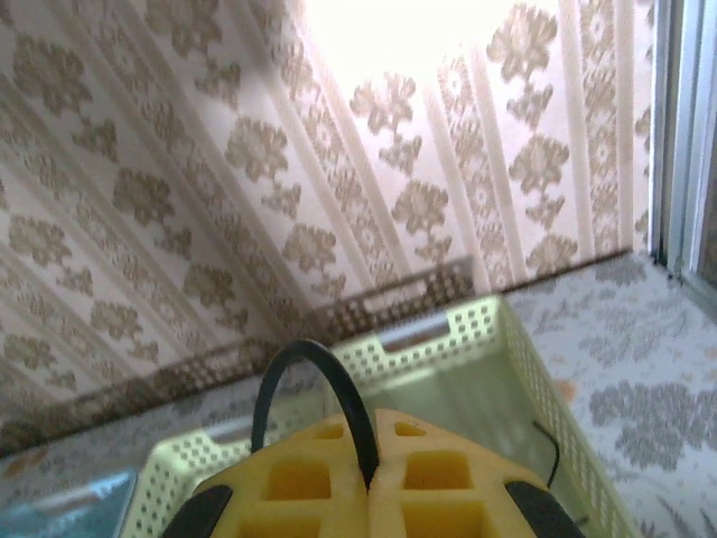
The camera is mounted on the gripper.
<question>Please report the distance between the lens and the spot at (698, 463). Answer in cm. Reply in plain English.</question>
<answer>Around 35.9 centimeters.</answer>
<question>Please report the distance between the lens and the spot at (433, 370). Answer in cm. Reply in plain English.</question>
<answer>Around 51.8 centimeters.</answer>
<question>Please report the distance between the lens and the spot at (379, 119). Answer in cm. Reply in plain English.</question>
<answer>Around 45.0 centimeters.</answer>
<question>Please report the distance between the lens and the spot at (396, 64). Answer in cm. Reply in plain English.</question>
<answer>Around 42.1 centimeters.</answer>
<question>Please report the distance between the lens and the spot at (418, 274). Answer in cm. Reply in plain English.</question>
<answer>Around 57.0 centimeters.</answer>
